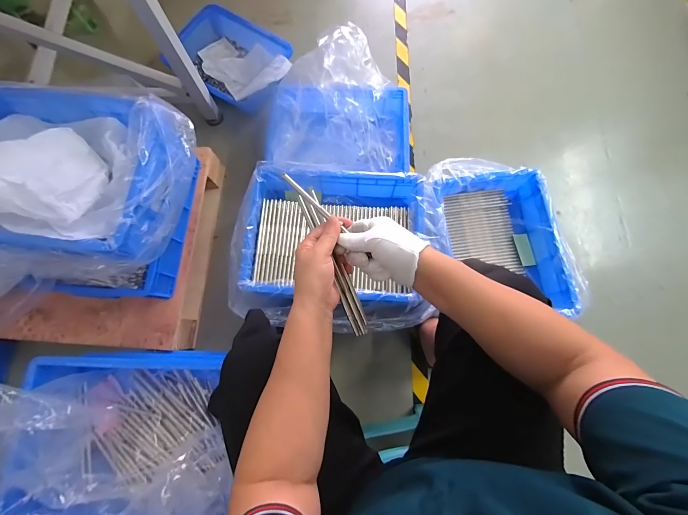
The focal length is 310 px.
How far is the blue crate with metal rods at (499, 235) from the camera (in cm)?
86.1
